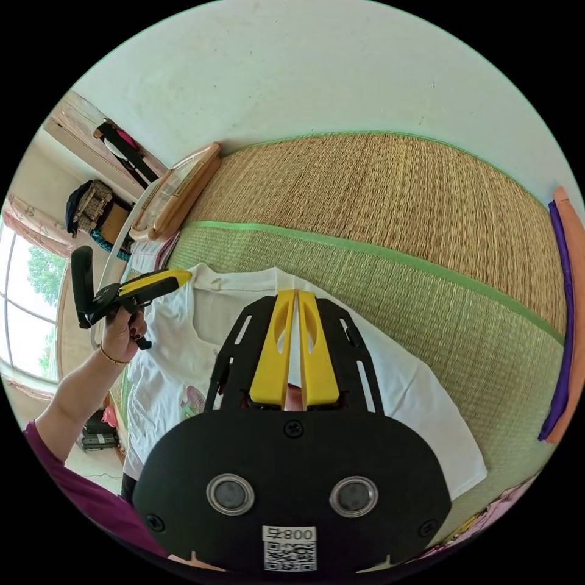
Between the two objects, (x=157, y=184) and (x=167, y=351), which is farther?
(x=157, y=184)

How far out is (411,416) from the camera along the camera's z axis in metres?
0.116

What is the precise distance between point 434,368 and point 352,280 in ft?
0.406

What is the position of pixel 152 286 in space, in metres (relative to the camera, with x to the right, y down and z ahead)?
(-0.204, -0.015, 0.195)

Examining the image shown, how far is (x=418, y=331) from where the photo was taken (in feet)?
0.454

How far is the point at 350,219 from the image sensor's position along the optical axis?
0.195m

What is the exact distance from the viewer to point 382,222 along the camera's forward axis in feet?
0.580

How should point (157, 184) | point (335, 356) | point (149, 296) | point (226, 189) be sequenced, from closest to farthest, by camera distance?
point (335, 356), point (149, 296), point (226, 189), point (157, 184)

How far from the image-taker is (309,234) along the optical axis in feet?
0.682

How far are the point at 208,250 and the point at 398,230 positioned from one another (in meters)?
0.296

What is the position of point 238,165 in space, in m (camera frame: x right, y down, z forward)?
(-0.138, -0.320, 0.335)

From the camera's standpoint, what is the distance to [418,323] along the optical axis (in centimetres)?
14.0

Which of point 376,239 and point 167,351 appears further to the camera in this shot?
point 167,351

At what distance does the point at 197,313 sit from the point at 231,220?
171mm

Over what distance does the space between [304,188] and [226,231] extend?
0.148 meters

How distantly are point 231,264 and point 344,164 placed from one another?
23.6cm

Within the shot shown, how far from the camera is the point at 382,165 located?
0.626 ft

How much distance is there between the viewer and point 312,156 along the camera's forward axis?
24.7cm

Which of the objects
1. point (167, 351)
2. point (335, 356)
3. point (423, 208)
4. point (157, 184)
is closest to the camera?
point (335, 356)

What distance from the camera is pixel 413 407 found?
118 millimetres

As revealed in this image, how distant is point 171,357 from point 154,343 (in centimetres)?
7.7

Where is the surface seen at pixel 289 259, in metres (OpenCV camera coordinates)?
(-0.008, -0.046, 0.211)

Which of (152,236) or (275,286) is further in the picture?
(152,236)
